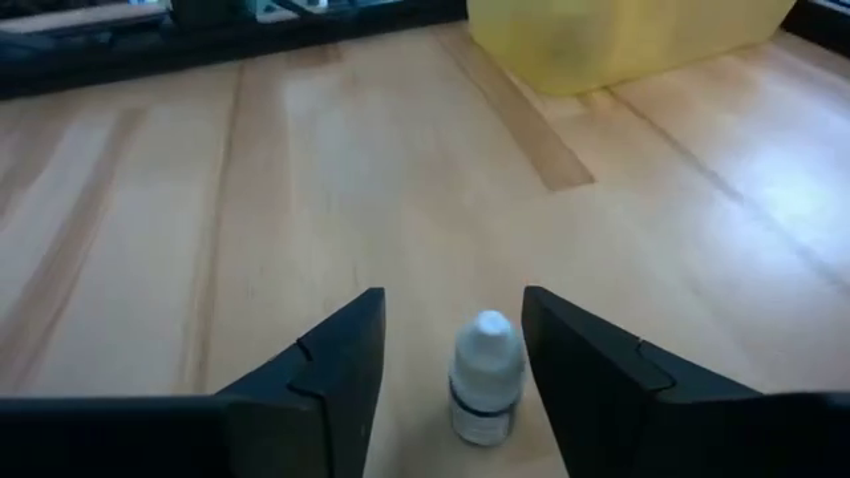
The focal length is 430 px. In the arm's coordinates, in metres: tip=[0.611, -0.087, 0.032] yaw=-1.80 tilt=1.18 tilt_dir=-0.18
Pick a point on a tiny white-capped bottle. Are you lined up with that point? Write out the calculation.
Tiny white-capped bottle: pixel (484, 379)
Going straight down, the gripper lands at: (472, 373)
Gap right in the picture ≈ 0.002 m
Gap up in the picture ≈ -0.019 m
Picture right, in the arm's axes = (cos(yaw), sin(yaw)) = (cos(-1.80), sin(-1.80)) = (-0.227, -0.974)
Picture up, in the arm's axes = (-sin(yaw), cos(yaw)) = (0.974, -0.227)
Move = gap right × picture right + gap up × picture up = 0.002 × (-0.227, -0.974) + (-0.019) × (0.974, -0.227) = (-0.019, 0.002) m
Goal = tip + move = (0.611, -0.087) + (-0.019, 0.002) = (0.592, -0.085) m
Length of the move = √((-0.019)² + 0.002²) = 0.019 m
Lined up (within 0.02 m)? 0.019 < 0.02, so yes
